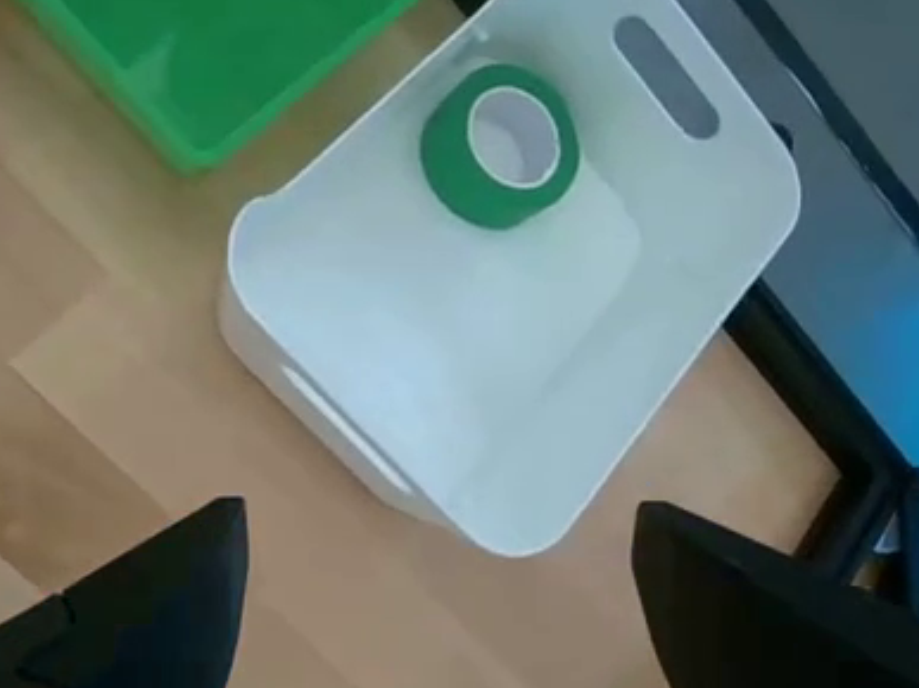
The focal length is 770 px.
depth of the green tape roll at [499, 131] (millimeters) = 315
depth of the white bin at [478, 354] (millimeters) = 324
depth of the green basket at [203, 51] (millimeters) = 292
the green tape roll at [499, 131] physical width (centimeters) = 6
